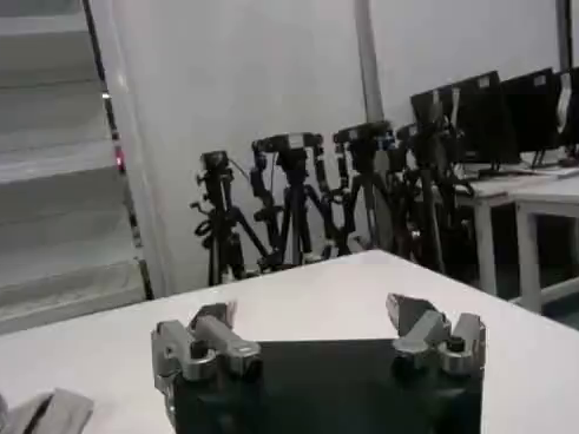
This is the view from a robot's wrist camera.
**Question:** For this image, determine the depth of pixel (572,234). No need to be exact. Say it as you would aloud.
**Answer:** seven feet

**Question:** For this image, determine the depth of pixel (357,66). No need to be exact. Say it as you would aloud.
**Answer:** six feet

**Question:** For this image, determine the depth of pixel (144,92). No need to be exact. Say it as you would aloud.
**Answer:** five feet

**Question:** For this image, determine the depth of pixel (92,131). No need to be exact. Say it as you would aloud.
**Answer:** five feet

